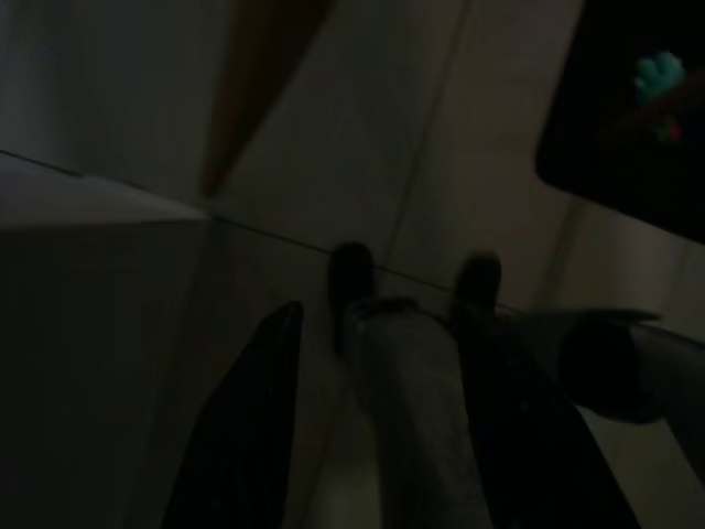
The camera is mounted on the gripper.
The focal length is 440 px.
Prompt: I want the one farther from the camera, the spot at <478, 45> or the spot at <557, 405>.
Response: spot at <478, 45>

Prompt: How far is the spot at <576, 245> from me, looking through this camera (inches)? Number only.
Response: 29.2

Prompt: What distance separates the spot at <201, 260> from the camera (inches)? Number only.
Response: 24.5

